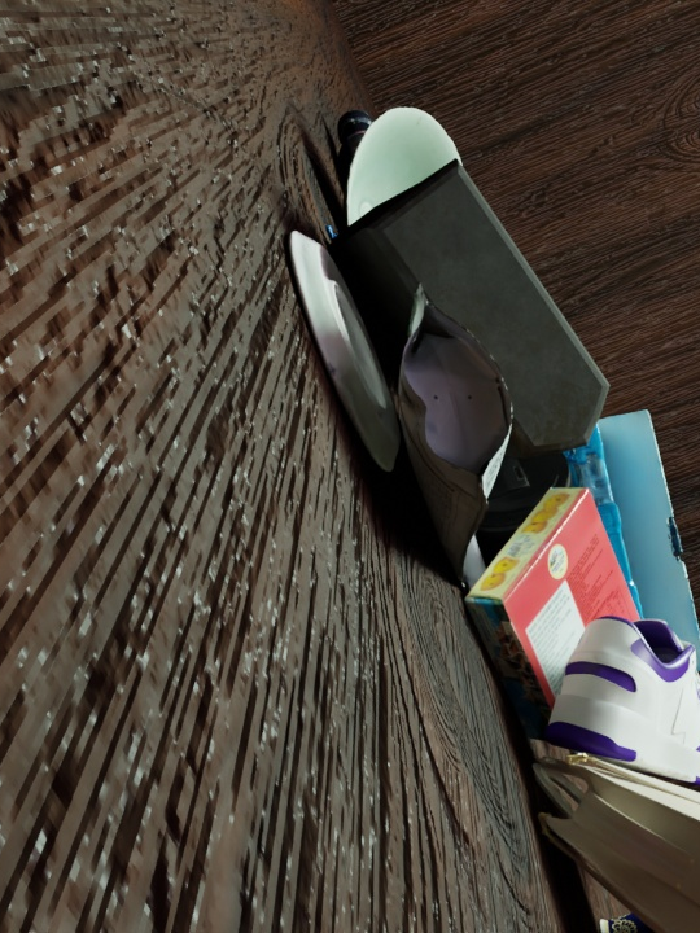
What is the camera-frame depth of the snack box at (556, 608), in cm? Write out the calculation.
Opposite edges: (585, 489), (532, 738)
Real size across the view ≈ 19.8 cm
Size in the image = √((585 - 532)² + (738 - 489)²) = 255 px
Focal length ≈ 1190 px
Depth = focal length × real size / size in the image = 1190 × 19.8 / 255 = 92.4 cm
